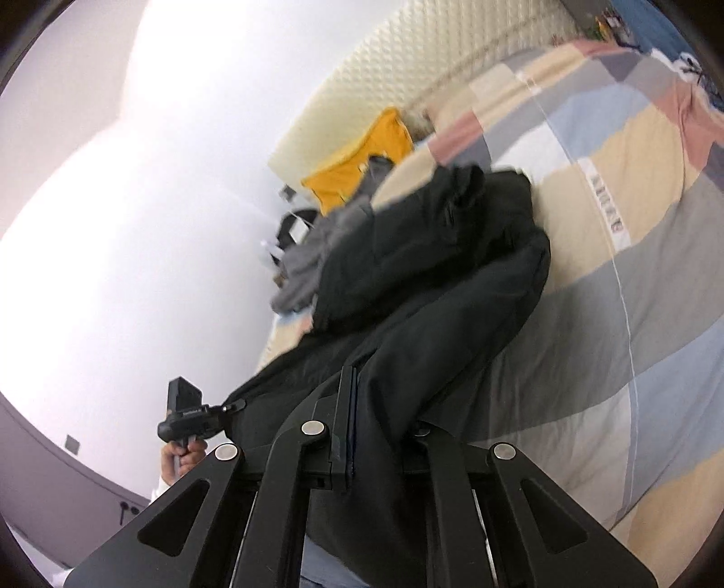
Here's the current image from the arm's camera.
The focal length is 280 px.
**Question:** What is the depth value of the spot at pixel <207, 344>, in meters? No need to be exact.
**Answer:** 1.44m

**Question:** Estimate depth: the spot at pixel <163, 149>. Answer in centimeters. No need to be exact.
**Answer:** 145cm

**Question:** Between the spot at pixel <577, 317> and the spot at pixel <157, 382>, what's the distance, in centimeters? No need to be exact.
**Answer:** 170cm

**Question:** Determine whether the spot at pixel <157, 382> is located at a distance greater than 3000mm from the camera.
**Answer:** no

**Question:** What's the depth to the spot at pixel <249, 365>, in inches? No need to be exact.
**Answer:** 62in

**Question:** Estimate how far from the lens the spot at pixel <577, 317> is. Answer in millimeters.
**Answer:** 241mm

